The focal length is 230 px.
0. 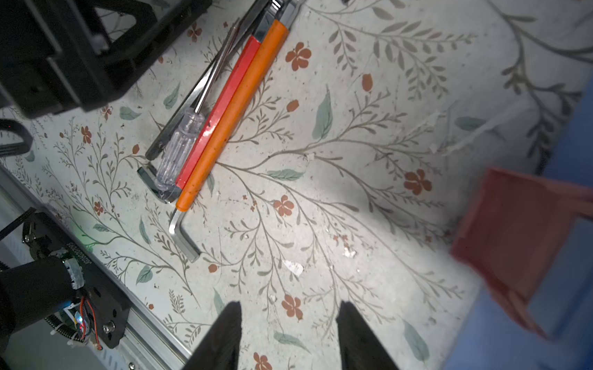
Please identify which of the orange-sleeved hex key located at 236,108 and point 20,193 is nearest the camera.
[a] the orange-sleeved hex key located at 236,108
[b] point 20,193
a

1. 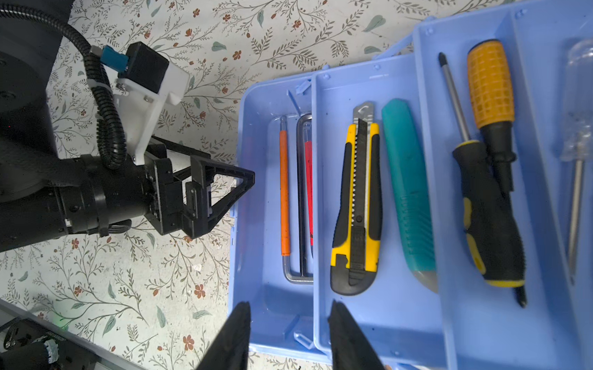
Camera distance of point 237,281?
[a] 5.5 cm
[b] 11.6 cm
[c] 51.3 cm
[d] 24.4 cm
d

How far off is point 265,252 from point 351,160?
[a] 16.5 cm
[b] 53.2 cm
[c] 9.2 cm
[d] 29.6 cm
a

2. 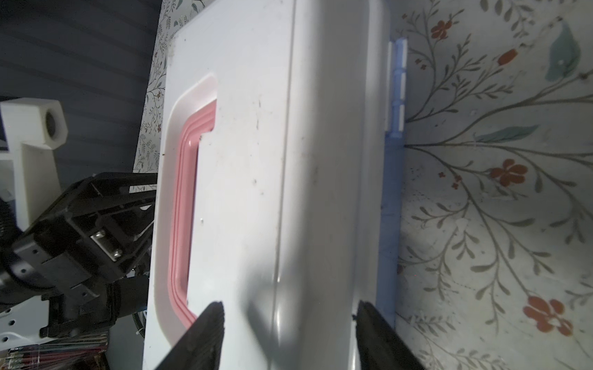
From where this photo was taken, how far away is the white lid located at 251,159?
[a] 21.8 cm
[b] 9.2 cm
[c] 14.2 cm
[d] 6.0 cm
b

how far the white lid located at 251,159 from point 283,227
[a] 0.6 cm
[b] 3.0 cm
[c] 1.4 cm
b

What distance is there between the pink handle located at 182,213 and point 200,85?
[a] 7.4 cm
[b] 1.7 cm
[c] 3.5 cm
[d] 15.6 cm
a

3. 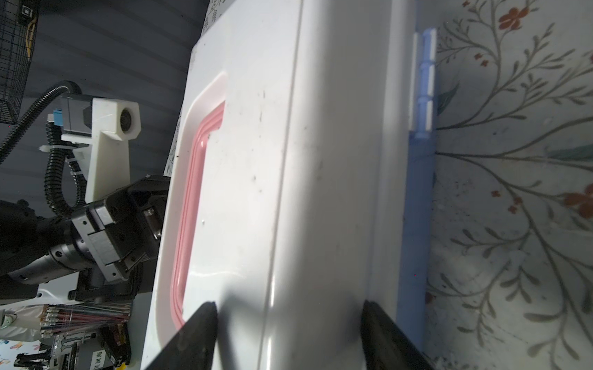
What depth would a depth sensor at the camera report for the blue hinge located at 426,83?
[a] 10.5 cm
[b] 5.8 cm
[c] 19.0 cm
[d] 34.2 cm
a

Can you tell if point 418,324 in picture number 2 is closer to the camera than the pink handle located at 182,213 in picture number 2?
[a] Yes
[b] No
b

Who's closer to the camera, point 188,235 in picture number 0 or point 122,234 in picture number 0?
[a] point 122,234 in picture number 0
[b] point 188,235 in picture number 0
b

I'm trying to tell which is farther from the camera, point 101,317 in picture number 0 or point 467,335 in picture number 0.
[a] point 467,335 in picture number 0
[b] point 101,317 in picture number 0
b

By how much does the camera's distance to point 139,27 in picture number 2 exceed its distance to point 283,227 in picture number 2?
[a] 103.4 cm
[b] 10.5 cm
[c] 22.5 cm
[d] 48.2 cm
d

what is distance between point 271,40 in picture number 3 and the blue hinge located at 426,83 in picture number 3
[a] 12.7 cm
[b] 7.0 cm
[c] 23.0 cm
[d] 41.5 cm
b

